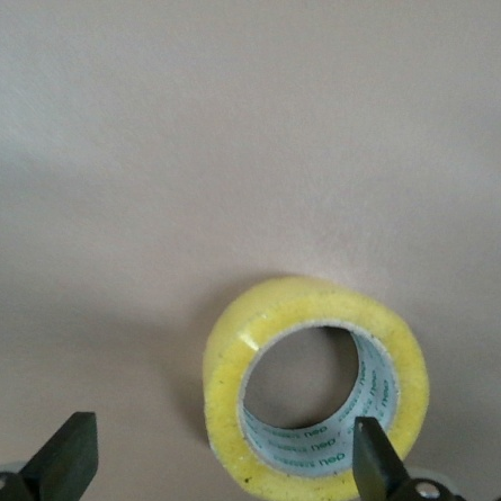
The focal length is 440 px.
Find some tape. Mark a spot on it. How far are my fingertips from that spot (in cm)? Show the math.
Where the fingertips would meet: at (226, 440), depth ≈ 16.4 cm
Tape: at (293, 467), depth ≈ 20.9 cm
Ahead = object depth − fingertip depth = 20.9 − 16.4 = 4.5 cm
Right of the fingertips ≈ 2.9 cm
Down from the fingertips ≈ 3.0 cm
Distance = √(ahead² + right² + down²) = √(4.5² + 2.9² + 3.0²) = 6.1 cm
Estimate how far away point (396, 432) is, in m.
0.210
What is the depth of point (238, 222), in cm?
23.5
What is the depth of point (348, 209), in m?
0.243
